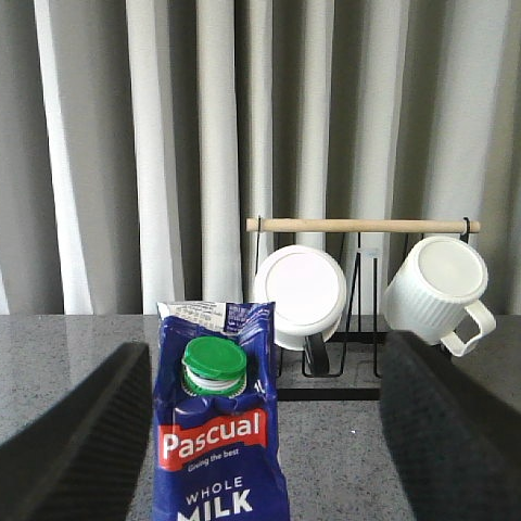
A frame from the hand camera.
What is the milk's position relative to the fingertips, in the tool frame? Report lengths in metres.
0.027 left, 0.089 down, 0.102 forward
